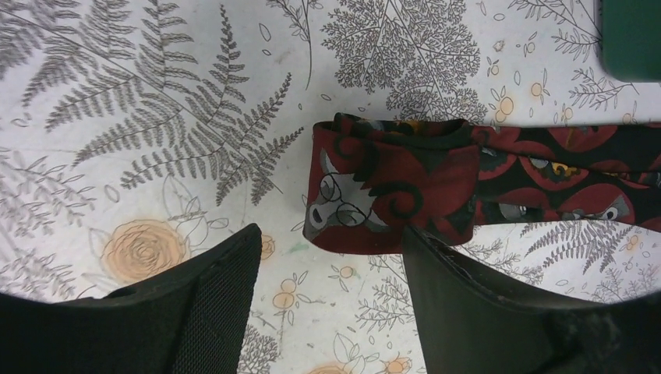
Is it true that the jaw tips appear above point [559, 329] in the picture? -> yes
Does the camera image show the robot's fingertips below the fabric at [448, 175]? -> yes
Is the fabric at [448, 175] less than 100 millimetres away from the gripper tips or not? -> yes
